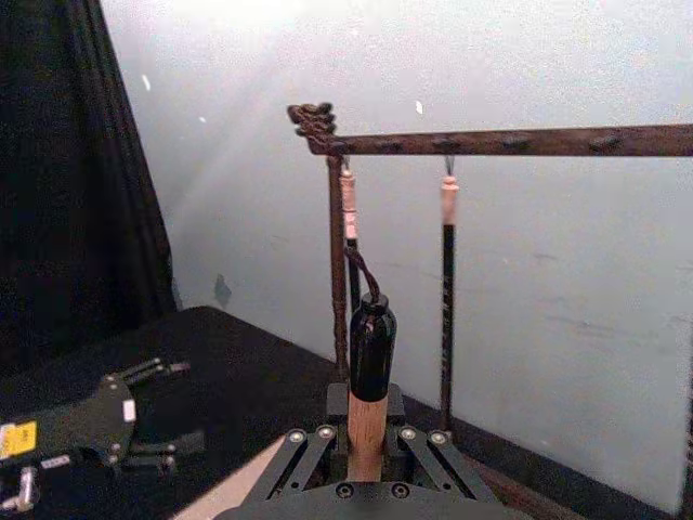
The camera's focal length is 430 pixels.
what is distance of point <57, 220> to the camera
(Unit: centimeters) 81.4 centimeters.
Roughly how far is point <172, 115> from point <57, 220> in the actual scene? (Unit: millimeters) Approximately 309 millimeters.
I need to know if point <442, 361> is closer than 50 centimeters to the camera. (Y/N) Y
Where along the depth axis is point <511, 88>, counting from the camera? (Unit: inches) That's 14.4 inches.
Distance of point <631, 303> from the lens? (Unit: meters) Around 0.352 meters.
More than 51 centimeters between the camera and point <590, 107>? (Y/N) N
